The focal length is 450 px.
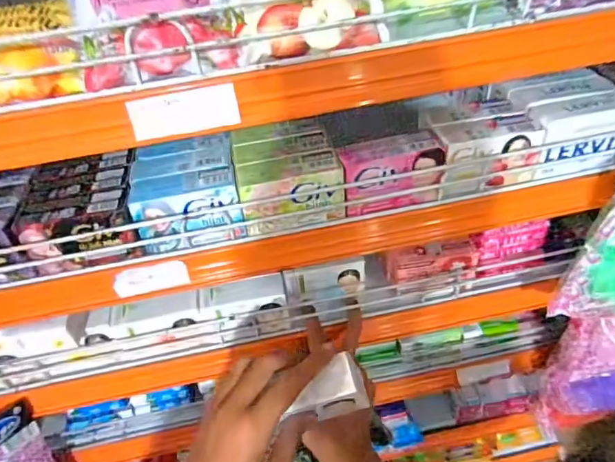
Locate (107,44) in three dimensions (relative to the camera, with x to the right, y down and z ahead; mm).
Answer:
(-131, -121, 289)

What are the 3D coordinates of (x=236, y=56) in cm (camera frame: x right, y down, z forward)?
(-4.9, -12.0, 30.8)

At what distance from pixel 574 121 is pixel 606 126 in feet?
0.111

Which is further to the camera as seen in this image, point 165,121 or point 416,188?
point 416,188

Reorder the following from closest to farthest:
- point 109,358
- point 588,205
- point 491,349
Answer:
point 588,205 → point 109,358 → point 491,349

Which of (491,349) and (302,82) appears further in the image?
(491,349)

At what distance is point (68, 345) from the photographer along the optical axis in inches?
17.15

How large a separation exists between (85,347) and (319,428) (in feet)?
0.852

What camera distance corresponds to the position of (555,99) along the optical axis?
42.1 cm

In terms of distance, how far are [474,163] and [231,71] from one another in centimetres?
22.9

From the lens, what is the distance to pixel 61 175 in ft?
1.348

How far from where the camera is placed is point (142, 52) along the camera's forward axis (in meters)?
0.291

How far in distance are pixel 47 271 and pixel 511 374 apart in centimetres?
67.4

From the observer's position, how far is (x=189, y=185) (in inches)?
15.10

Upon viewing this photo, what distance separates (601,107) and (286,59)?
0.965 feet

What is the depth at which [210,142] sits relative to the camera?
433mm

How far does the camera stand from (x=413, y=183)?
40.8 cm

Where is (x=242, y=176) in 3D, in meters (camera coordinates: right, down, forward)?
(-0.057, -0.046, 0.382)

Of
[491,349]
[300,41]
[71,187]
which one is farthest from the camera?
[491,349]

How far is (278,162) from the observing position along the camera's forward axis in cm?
39.2

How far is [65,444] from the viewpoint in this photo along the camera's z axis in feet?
1.822

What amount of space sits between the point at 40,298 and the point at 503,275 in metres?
0.490
